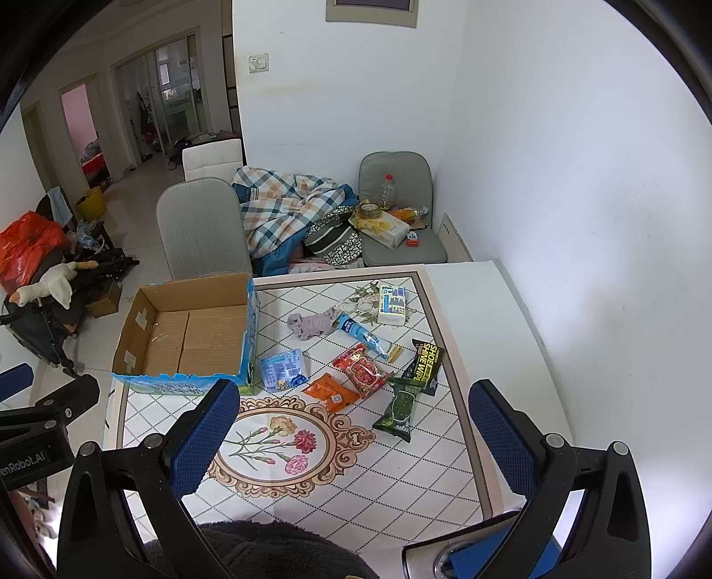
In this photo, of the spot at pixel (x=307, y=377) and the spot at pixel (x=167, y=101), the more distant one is the spot at pixel (x=167, y=101).
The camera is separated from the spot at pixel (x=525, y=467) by 6.3 cm.
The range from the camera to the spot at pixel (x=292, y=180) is 124.1 cm.
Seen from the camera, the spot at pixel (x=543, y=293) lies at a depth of 63.5 cm.
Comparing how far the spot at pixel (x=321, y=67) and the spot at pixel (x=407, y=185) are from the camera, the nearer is the spot at pixel (x=321, y=67).
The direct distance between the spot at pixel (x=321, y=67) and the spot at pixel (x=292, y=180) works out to 58.6 cm.
